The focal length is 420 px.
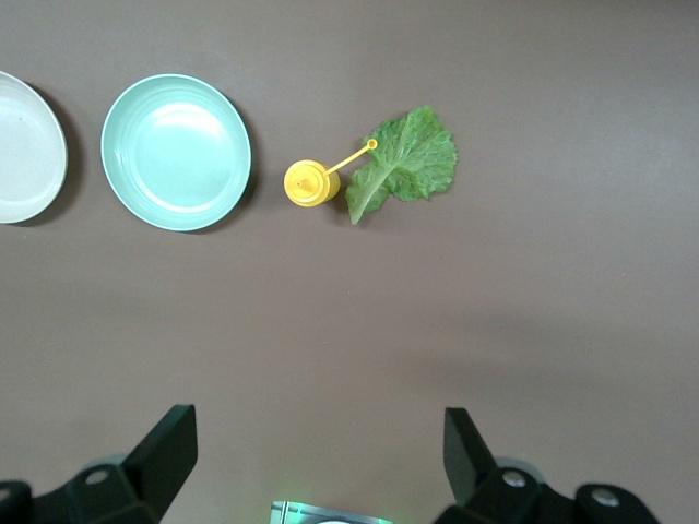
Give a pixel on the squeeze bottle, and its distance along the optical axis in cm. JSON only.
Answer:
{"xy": [308, 183], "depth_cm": 42.4}

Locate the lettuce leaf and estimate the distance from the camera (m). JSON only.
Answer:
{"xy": [404, 165], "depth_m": 0.543}

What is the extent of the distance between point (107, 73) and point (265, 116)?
0.218 m

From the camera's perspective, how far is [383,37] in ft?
1.754

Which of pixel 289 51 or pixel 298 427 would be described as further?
pixel 298 427

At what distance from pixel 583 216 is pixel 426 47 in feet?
1.005

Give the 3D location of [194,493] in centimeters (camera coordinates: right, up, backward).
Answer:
(-25.5, -37.3, -68.0)

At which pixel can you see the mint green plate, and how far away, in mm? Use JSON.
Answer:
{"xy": [175, 152], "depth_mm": 568}

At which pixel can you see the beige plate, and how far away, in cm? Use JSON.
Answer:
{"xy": [27, 147], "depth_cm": 56.6}

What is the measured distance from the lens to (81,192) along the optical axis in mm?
589

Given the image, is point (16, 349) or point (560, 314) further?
point (16, 349)

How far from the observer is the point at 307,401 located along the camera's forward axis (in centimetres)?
63.9

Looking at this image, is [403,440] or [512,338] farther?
[403,440]

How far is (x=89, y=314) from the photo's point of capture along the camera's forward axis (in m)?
0.625

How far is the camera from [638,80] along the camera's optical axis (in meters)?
0.532

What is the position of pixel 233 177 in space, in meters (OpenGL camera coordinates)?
(-0.160, 0.116, -0.567)

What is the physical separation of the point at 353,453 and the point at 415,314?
24.4 cm

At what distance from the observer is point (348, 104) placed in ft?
1.812

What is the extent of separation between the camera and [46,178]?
0.574 metres

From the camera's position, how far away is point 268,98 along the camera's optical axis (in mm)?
555

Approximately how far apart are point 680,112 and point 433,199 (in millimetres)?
332
